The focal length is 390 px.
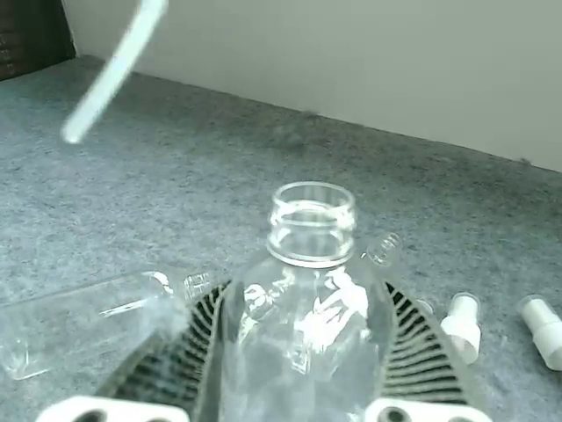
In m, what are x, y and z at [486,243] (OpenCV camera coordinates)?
(0.154, 0.025, 0.314)

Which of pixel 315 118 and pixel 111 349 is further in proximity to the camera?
pixel 315 118

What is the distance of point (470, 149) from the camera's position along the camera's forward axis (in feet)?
1.419

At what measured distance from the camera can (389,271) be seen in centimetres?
28.8

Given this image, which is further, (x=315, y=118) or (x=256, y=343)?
(x=315, y=118)

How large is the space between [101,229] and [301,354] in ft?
0.891

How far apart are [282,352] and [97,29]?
2.276ft

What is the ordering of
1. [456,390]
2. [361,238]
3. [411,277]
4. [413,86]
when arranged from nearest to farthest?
[456,390]
[411,277]
[361,238]
[413,86]

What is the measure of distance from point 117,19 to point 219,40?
0.192 metres

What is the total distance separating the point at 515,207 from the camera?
1.150 ft

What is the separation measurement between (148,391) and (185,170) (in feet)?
1.105

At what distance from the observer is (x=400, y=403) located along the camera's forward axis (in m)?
0.078

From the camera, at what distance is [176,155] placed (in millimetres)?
423

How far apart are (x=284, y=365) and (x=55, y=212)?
1.027ft

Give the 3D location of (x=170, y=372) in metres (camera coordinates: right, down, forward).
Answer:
(-0.026, 0.034, 0.085)

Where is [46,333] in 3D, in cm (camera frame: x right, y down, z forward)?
(-15.0, 7.5, 24.3)

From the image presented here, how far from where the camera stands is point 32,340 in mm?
239

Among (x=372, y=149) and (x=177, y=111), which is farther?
(x=177, y=111)

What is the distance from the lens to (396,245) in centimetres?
31.0

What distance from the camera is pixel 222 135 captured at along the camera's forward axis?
45.8cm

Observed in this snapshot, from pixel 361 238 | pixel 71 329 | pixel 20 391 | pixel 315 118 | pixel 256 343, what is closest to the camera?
pixel 256 343

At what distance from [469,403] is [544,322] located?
0.627ft

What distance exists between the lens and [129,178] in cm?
38.4
